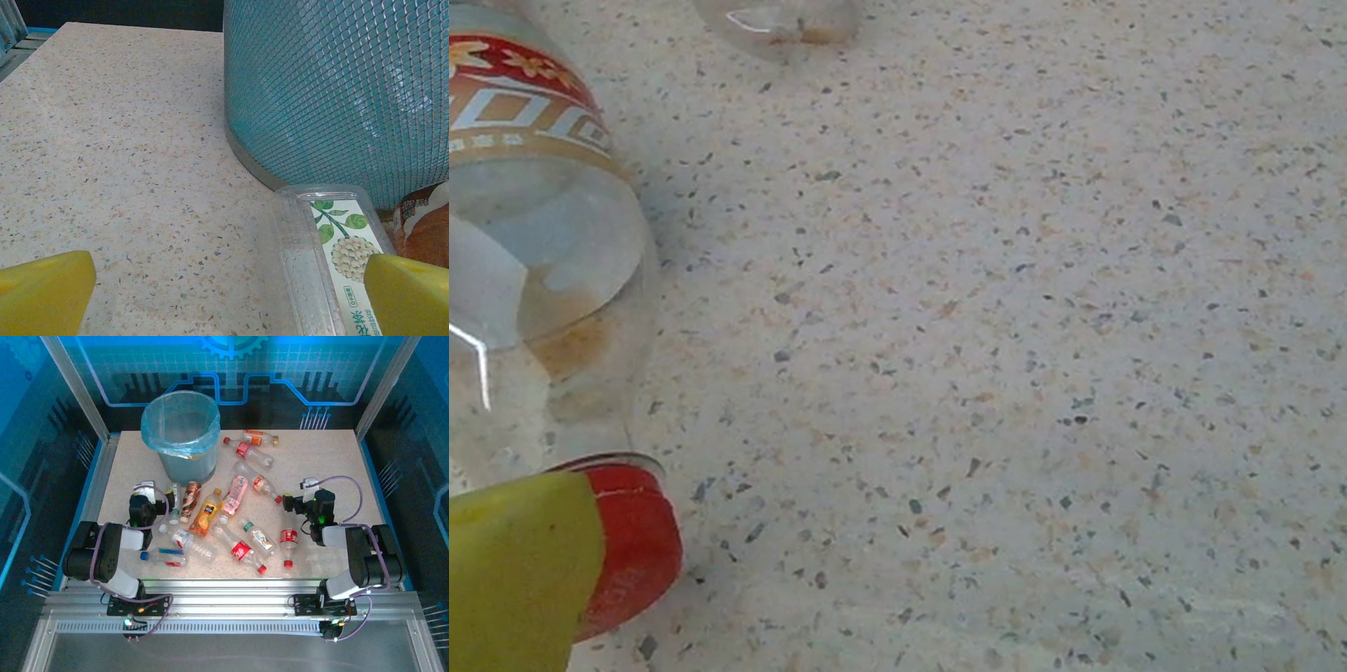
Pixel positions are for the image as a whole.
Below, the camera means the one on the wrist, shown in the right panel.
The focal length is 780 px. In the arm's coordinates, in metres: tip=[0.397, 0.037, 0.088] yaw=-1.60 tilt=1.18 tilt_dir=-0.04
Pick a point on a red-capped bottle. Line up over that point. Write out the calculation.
Red-capped bottle: at (491, 236)
Spot straight below the gripper: (968, 659)
Gap right in the picture ≈ -0.095 m
Gap up in the picture ≈ 0.061 m
Picture right, in the arm's axes = (cos(yaw), sin(yaw)) = (cos(-1.60), sin(-1.60)) = (-0.029, -1.000)
Picture up, in the arm's axes = (-sin(yaw), cos(yaw)) = (1.000, -0.029)
Move = gap right × picture right + gap up × picture up = -0.095 × (-0.029, -1.000) + 0.061 × (1.000, -0.029) = (0.064, 0.093) m
New position = tip + move = (0.397, 0.037) + (0.064, 0.093) = (0.461, 0.130) m
Distance to move = √(0.064² + 0.093²) = 0.113 m
Lined up before moving (within 0.02 m)? 0.113 ≥ 0.02, so no
